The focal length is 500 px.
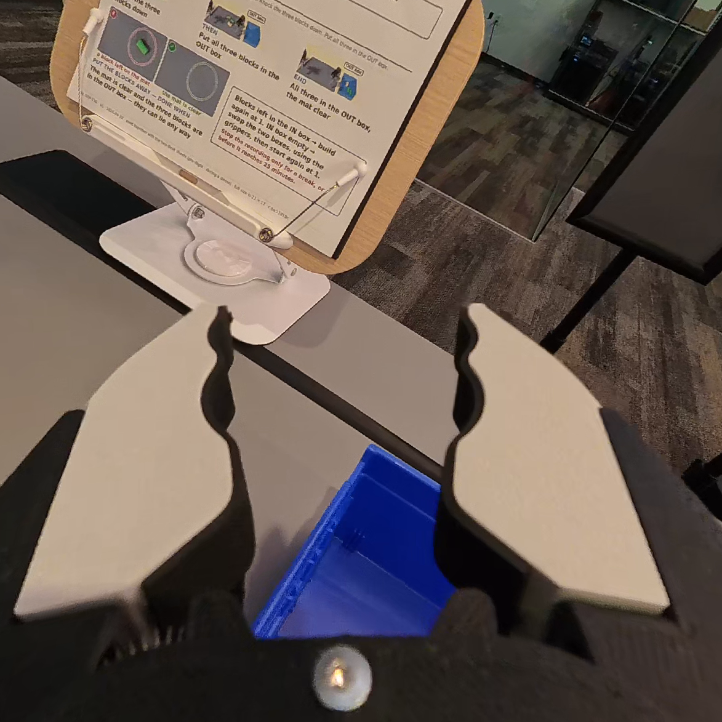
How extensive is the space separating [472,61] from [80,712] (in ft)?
1.275

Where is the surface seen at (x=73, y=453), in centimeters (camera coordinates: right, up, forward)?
(-4.7, -1.5, 8.1)

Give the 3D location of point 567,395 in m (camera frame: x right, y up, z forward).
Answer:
(0.039, -0.006, 0.096)

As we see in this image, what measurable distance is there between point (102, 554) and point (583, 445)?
0.246ft

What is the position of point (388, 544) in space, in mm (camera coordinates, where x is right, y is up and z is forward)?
(19, -131, 370)

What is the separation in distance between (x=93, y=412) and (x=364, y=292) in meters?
1.810

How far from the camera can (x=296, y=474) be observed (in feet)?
1.369

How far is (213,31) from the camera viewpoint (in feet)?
1.223

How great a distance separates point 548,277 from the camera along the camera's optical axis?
2.480 m

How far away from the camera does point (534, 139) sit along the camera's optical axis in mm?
4324

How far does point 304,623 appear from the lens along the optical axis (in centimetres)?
34.3

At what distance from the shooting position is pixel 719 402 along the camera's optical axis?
218.5cm

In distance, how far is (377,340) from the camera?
1.867 feet

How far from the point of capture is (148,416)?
0.089 meters

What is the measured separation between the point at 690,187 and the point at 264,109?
63.0 cm

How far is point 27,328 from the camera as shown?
41.9cm

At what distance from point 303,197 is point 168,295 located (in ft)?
0.669

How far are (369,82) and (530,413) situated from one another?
1.113ft
